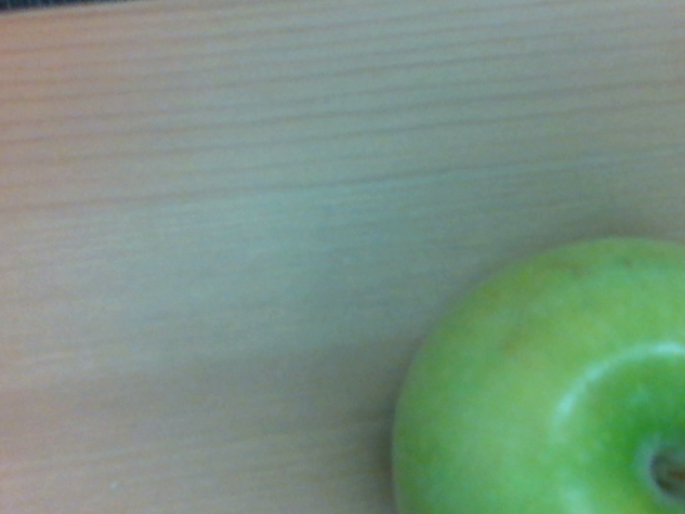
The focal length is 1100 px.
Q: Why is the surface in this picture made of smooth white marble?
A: It isn't marble; it's wood-grained.
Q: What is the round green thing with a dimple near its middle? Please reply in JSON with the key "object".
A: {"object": "apple"}
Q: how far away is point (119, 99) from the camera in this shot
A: 19.9 centimetres.
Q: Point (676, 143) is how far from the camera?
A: 19.7 centimetres.
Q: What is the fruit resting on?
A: The apple is on a wooden surface.
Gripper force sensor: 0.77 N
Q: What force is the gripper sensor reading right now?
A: 0.77 N
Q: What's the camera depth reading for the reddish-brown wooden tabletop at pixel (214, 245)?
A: 20.0 centimetres.
